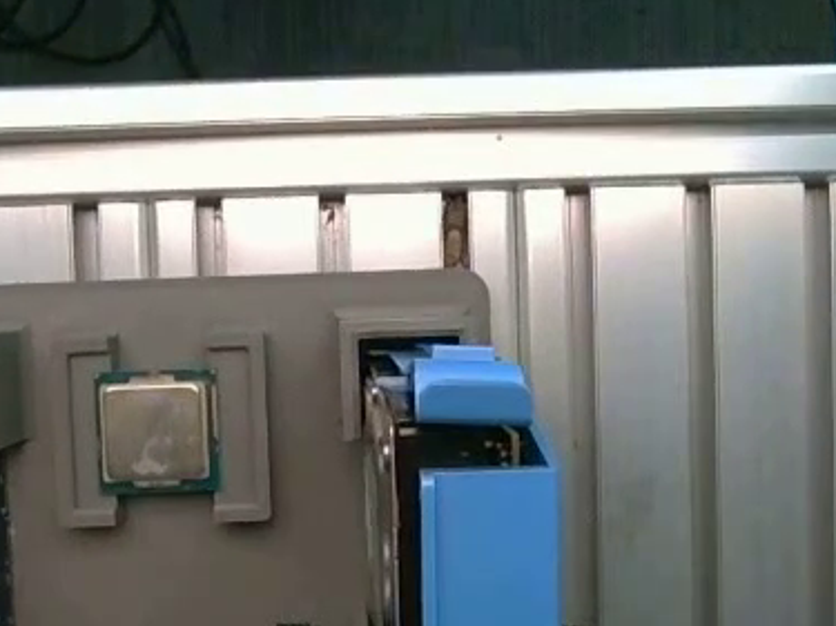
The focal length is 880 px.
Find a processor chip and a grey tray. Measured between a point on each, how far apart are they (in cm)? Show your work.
Processor chip: at (157, 433), depth ≈ 26.6 cm
Grey tray: at (277, 580), depth ≈ 28.1 cm
Difference in the image plane ≈ 6.0 cm
Depth difference = 28.1 - 26.6 = 1.5 cm
Straight-line distance = √(difference in the image plane² + depth difference²) = √(6.0² + 1.5²) = 6.2 cm
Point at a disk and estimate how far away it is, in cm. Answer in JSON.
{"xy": [478, 555], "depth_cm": 12.9}
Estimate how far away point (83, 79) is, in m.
1.116
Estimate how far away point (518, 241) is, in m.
0.290
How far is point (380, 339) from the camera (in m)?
0.268
